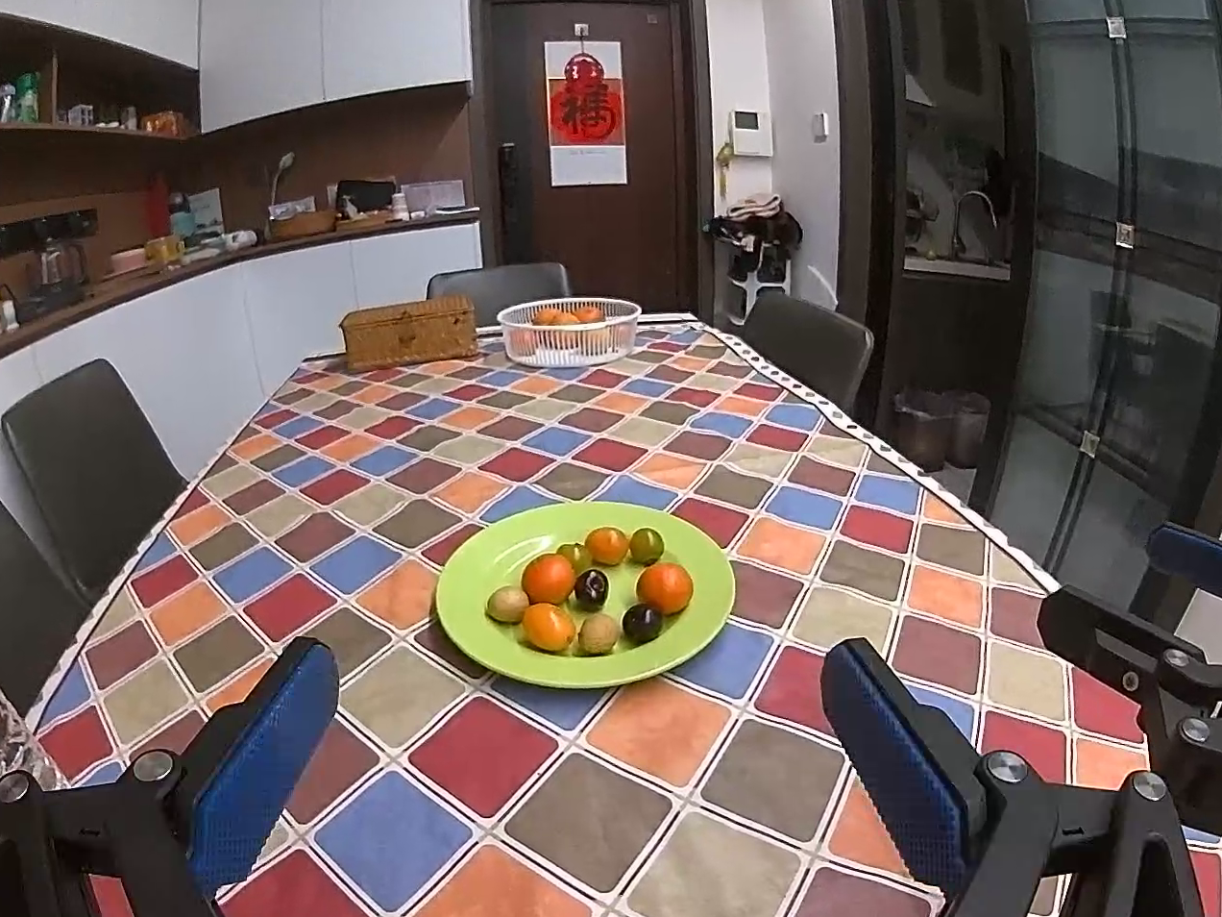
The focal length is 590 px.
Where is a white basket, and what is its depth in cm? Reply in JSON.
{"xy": [570, 330], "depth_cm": 92.6}
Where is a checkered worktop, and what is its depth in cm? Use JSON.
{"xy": [489, 782], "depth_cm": 29.7}
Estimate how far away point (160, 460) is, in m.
1.041
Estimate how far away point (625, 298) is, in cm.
261.2
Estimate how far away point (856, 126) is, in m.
1.614
